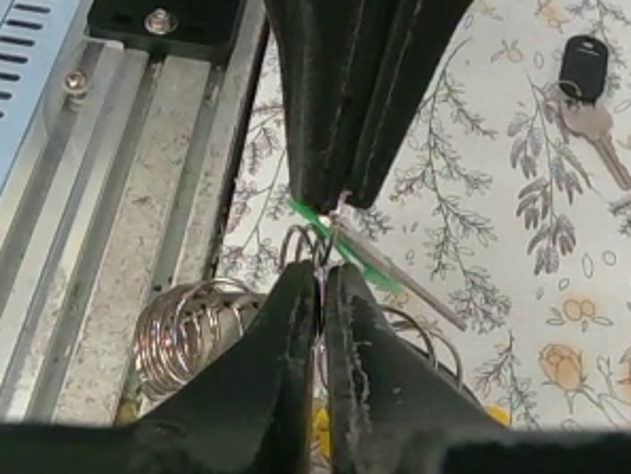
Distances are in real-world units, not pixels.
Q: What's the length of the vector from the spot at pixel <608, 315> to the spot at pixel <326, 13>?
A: 26.5 cm or so.
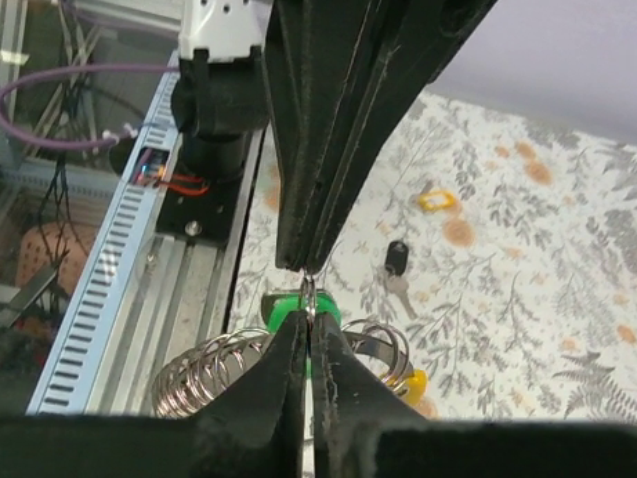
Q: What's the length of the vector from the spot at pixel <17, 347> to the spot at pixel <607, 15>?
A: 79.3 cm or so.
